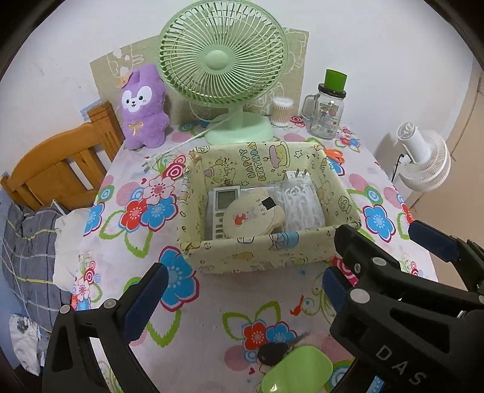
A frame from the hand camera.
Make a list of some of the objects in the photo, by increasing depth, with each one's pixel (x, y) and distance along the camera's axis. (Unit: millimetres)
- round beige case: [248, 215]; 238 mm
- fabric storage basket: [251, 164]; 277 mm
- white calculator: [222, 197]; 289 mm
- purple plush toy: [145, 121]; 363 mm
- glass jar mug: [324, 109]; 374 mm
- cotton swab container: [282, 107]; 420 mm

